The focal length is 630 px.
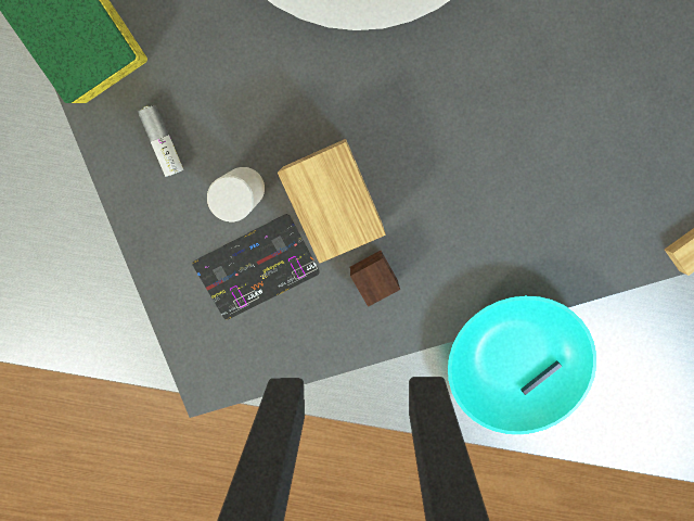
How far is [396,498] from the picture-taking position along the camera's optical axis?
1535mm

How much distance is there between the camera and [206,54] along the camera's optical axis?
455 mm

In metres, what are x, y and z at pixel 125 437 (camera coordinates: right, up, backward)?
(-0.525, -0.420, -1.495)

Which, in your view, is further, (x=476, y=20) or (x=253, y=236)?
(x=253, y=236)

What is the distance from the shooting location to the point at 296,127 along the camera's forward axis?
46.7cm

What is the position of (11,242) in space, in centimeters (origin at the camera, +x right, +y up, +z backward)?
(-26.0, 1.4, -48.9)

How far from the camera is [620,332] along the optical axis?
50.7cm

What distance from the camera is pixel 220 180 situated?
41.7cm

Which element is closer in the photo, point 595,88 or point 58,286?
point 595,88

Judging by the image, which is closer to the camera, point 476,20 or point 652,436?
point 476,20

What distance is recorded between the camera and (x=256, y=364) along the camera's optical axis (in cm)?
51.3

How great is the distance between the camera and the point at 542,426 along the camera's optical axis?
19.69 inches

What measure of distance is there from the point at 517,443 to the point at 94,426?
48.48 inches

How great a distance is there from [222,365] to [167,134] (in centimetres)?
18.7

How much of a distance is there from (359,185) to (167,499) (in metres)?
1.35

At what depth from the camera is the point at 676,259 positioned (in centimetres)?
48.1

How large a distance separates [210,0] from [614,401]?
44.2 cm
